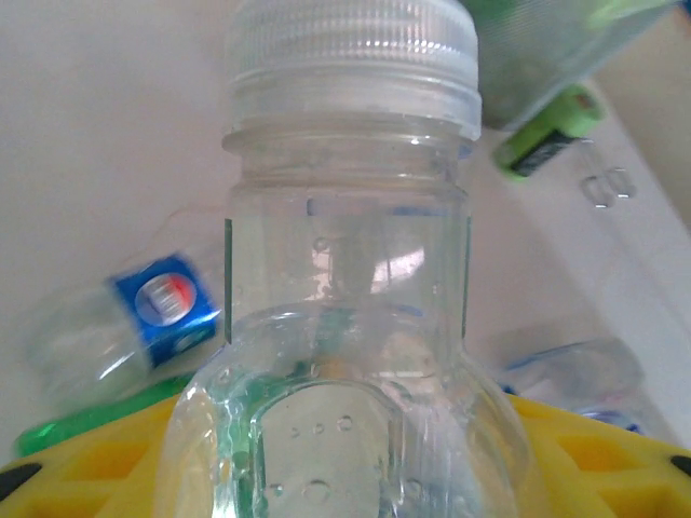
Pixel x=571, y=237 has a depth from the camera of 492 mm.
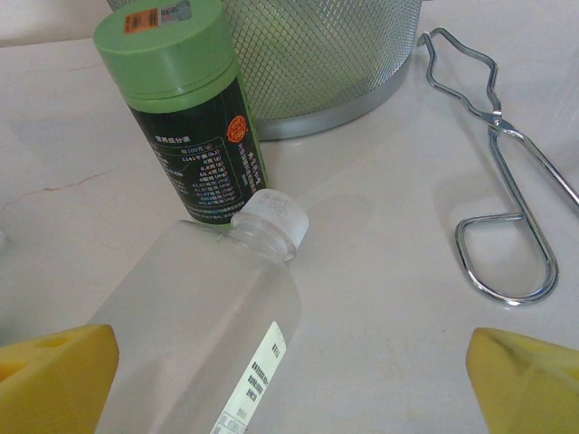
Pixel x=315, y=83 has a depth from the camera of 208 mm.
